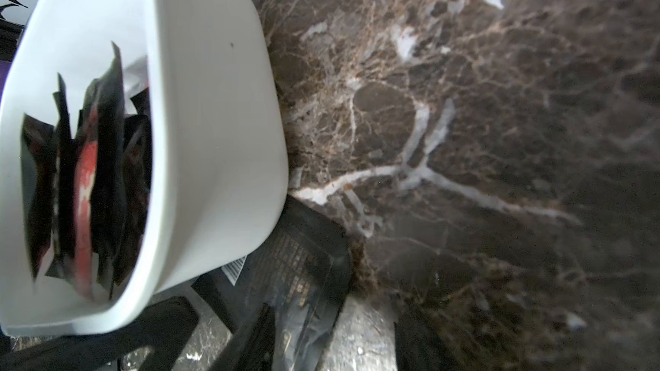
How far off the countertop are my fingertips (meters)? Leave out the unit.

0.016

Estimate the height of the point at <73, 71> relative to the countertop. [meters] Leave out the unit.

0.042

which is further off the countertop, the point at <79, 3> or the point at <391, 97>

point at <79, 3>

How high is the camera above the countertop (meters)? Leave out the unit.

0.101

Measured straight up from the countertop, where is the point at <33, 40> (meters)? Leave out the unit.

0.063

